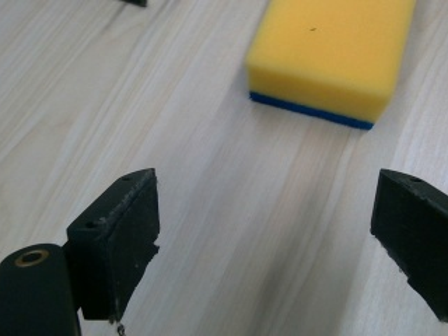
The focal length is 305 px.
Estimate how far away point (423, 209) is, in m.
0.076
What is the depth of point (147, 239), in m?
0.087
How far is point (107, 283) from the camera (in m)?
0.066
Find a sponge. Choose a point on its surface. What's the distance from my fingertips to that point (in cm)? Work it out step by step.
Where the fingertips would meet: pixel (265, 188), depth ≈ 11.4 cm
Sponge: pixel (330, 54), depth ≈ 14.0 cm
Ahead = object depth − fingertip depth = 14.0 − 11.4 = 2.6 cm
Right of the fingertips ≈ 3.3 cm
Down from the fingertips ≈ -6.0 cm
Straight-line distance = √(ahead² + right² + down²) = √(2.6² + 3.3² + (-6.0)²) = 7.3 cm
